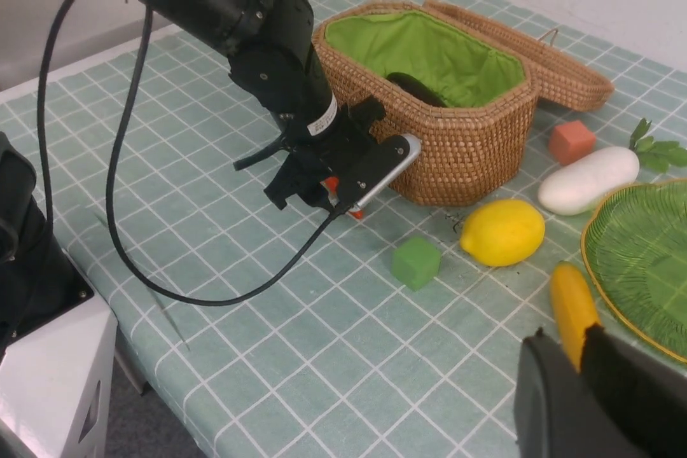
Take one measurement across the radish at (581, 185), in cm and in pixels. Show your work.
True size ≈ 12.1 cm
Opposite edges: (542, 205), (637, 158)
Size in pixels = √((637 − 542)² + (205 − 158)²) = 106 px
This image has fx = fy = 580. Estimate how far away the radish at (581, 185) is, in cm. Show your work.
Distance from the camera = focal length × true size ÷ size in pixels = 580 × 12.1 ÷ 106 = 66.2 cm
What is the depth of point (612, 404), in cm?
9.3
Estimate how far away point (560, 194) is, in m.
0.630
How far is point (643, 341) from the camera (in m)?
0.535
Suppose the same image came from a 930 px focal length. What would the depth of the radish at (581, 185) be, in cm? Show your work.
Distance from the camera = focal length × true size ÷ size in pixels = 930 × 12.1 ÷ 106 = 106.2 cm
